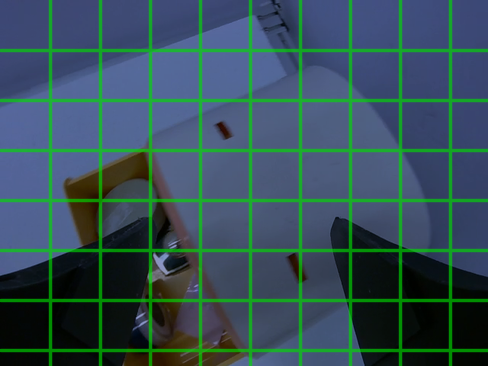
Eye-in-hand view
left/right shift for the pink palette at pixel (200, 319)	left 1.7in
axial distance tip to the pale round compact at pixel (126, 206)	4.2in
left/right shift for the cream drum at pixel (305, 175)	right 1.7in
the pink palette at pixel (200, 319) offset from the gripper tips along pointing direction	0.6in
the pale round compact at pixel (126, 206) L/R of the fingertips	left
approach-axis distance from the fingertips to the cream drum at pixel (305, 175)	2.2in
